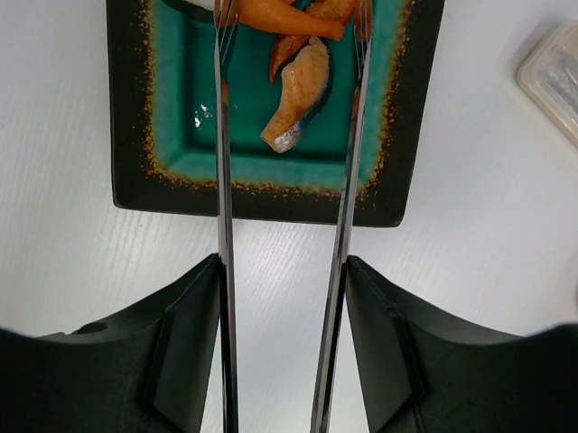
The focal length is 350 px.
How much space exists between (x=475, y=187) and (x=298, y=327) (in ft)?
0.615

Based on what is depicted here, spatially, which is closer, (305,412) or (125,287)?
(125,287)

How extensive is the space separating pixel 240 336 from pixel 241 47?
0.732 feet

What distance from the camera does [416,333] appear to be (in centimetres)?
7.0

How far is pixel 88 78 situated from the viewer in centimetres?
23.6

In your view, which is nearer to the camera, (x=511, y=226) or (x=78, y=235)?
(x=78, y=235)

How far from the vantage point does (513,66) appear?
264 millimetres

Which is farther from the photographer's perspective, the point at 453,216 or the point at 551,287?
the point at 551,287

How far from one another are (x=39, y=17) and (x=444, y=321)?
0.944 ft

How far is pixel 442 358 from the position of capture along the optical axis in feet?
0.186

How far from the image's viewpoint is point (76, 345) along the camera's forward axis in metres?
0.046

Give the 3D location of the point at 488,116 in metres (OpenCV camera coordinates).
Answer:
(0.154, -0.080, 0.272)

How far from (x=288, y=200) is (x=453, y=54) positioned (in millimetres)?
163

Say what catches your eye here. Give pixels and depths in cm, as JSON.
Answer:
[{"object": "slim pale rectangular case", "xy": [553, 77], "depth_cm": 25.7}, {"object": "dark tray", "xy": [131, 108], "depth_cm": 22.6}]

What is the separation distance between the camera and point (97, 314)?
0.280 meters

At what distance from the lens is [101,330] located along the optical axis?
72mm

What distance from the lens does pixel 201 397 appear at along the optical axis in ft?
0.365

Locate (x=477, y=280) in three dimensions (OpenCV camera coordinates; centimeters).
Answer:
(16.5, 5.3, 30.9)
